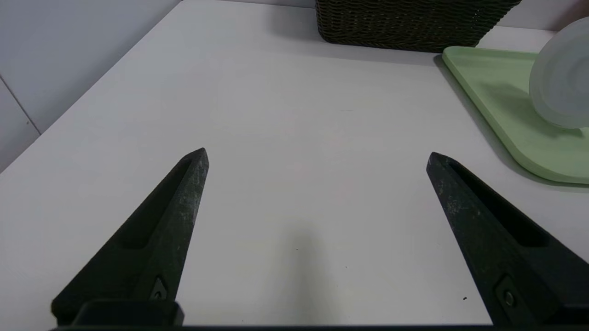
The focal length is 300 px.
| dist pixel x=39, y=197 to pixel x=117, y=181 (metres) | 0.051 |
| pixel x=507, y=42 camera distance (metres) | 0.507 |
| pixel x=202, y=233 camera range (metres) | 0.197 |
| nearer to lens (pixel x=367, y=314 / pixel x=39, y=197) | pixel x=367, y=314 |
